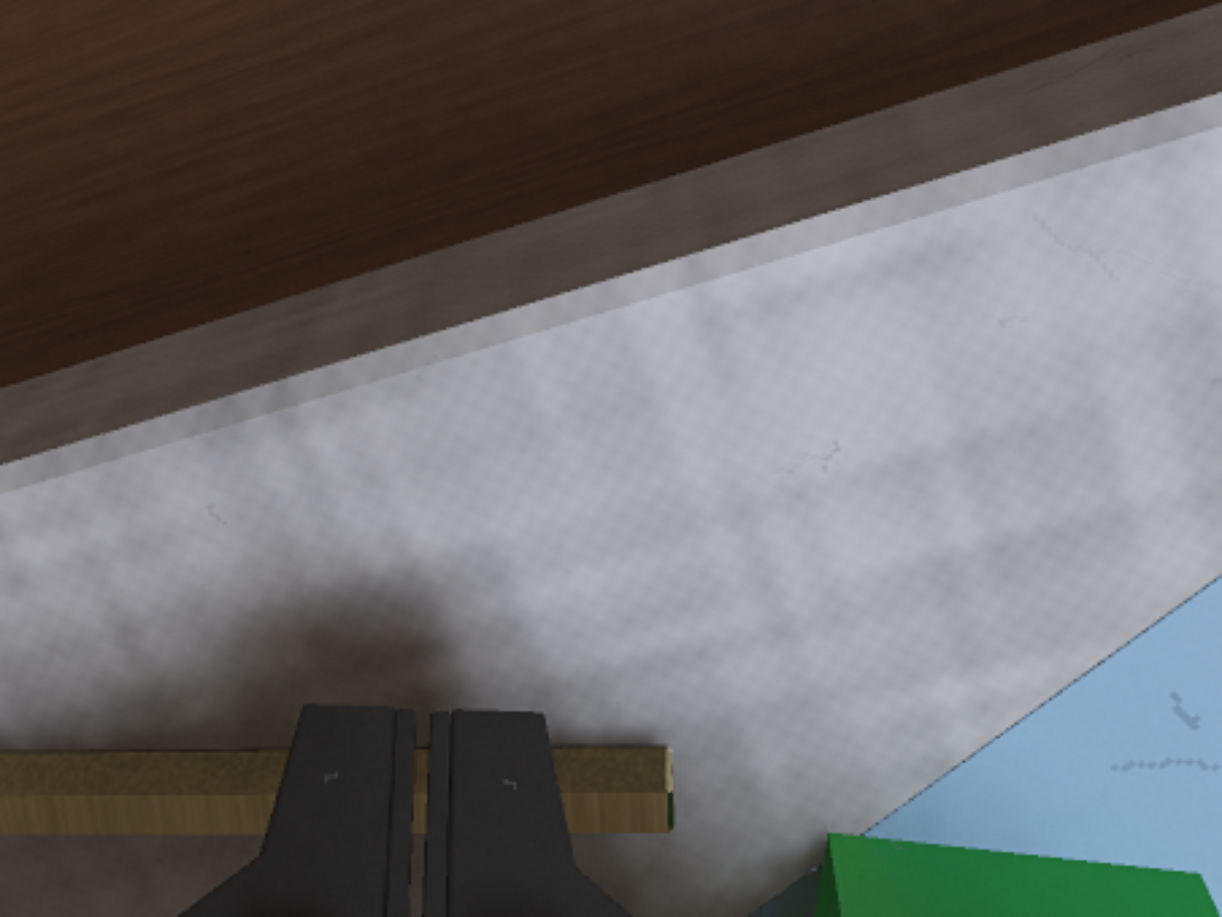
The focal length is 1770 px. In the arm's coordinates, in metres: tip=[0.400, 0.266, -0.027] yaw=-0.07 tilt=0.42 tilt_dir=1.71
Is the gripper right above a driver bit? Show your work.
Driver bit: pixel (220, 791)
Where the gripper would land: (456, 590)
Offset right in the picture ≈ -0.021 m
Offset up in the picture ≈ -0.018 m
Picture right, in the arm's axes = (cos(yaw), sin(yaw)) = (cos(-0.07), sin(-0.07)) = (0.998, -0.070)
Picture up, in the arm's axes = (-sin(yaw), cos(yaw)) = (0.070, 0.998)
Move = offset right × picture right + offset up × picture up = -0.021 × (0.998, -0.070) + (-0.018) × (0.070, 0.998) = (-0.022, -0.016) m
Goal = tip + move = (0.400, 0.266) + (-0.022, -0.016) = (0.378, 0.250) m
Length of the move = √((-0.022)² + (-0.016)²) = 0.027 m
Lined up (within 0.02 m)? 0.027 ≥ 0.02, so no
